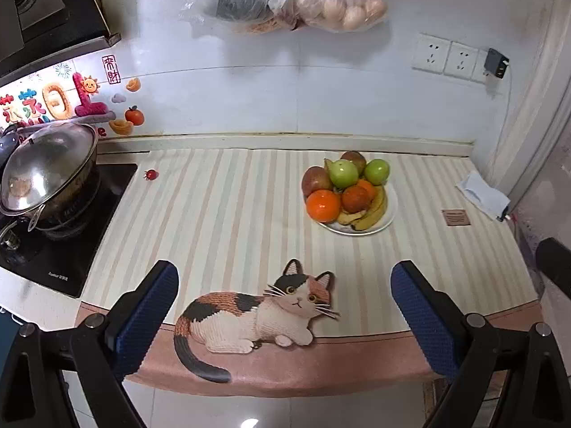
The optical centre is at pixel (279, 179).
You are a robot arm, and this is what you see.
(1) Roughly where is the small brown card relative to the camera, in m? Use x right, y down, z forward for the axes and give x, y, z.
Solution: 0.408, 0.076, 0.558
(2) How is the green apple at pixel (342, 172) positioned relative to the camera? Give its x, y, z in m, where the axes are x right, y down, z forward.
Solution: 0.114, -0.023, 0.513
